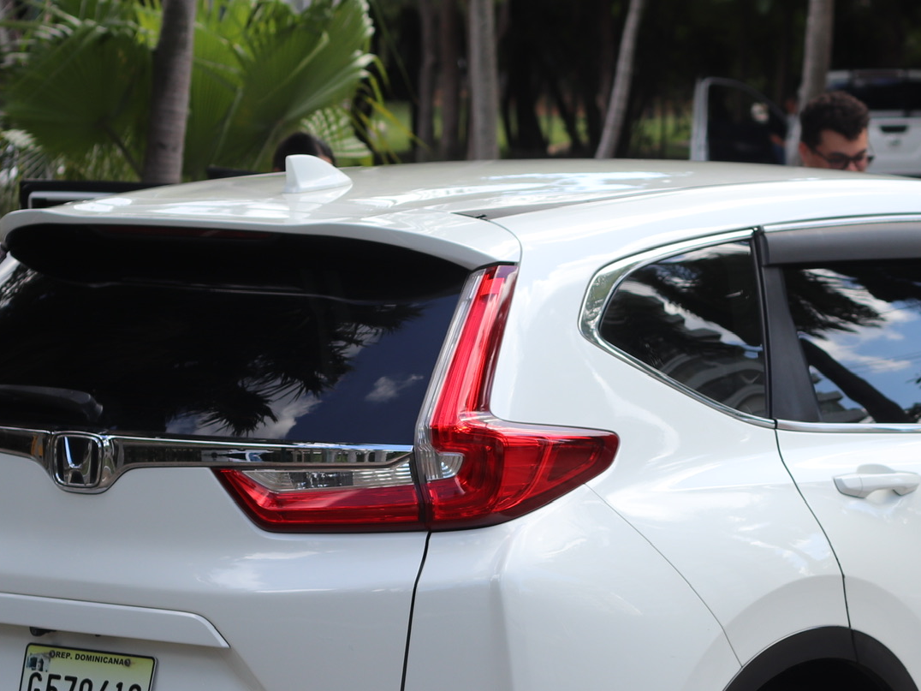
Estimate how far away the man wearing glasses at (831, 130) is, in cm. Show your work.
Edges: (835, 90), (835, 170)
Actual size ~ 30.9 cm
Size in the image = 170 - 90 = 80 px
Focal length ~ 2510 px
Distance from the camera = focal length * actual size / size in the image = 2510 * 30.9 / 80 = 969.5 cm
